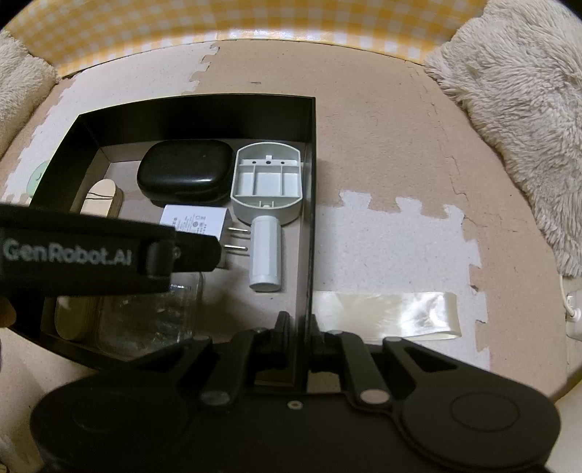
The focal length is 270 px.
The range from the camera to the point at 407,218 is 21 cm.
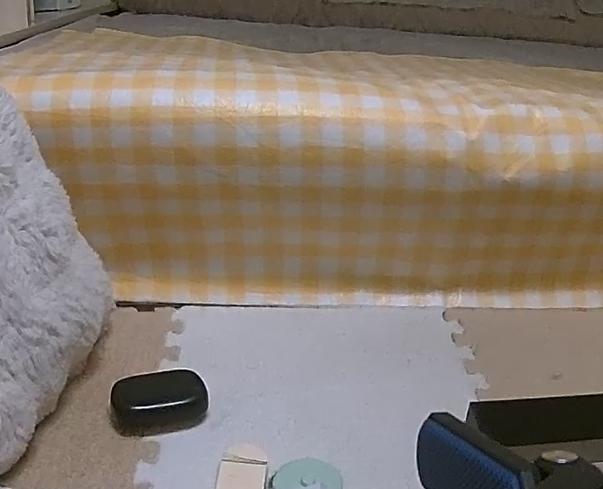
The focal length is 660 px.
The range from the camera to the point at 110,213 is 65 cm.
